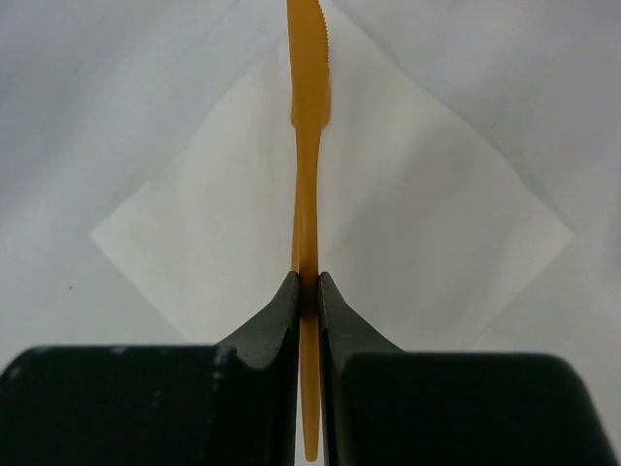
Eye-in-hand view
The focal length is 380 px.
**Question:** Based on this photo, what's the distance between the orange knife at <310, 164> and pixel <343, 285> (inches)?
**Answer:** 3.5

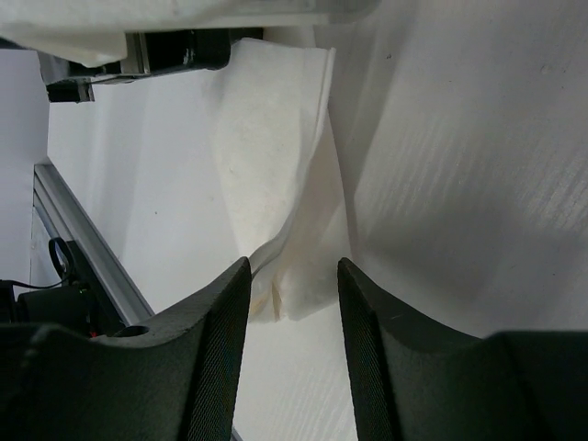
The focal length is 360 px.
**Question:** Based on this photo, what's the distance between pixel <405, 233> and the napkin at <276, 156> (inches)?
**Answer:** 2.9

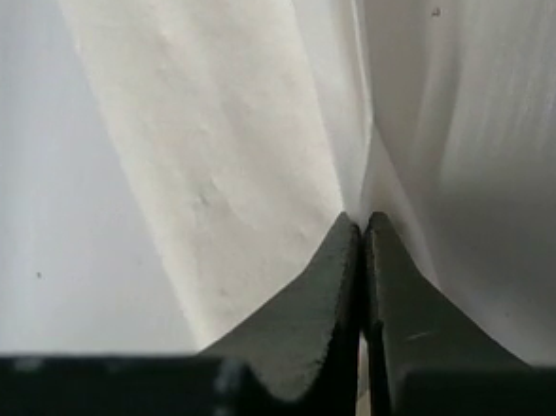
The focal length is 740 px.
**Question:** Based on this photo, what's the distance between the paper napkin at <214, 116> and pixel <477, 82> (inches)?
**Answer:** 2.8

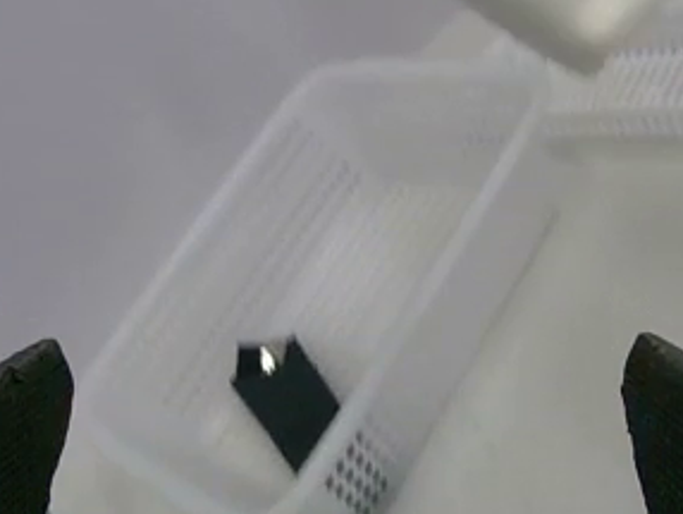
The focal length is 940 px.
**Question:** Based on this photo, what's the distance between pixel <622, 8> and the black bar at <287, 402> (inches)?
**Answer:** 19.7

